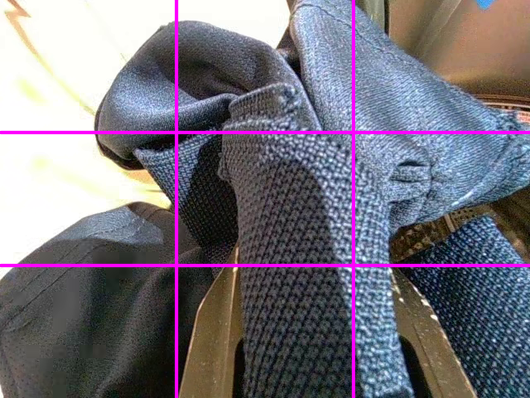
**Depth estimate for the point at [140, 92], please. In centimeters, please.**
I'd say 10 centimetres.

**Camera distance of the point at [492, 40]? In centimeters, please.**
Estimated at 22 centimetres.

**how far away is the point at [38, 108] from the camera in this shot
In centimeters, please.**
26 centimetres or so.

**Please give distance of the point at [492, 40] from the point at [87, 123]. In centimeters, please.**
About 31 centimetres apart.

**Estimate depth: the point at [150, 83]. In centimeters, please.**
11 centimetres.

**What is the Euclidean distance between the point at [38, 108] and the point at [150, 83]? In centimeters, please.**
21 centimetres or so.

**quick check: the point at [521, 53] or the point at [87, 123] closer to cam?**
The point at [521, 53] is nearer.

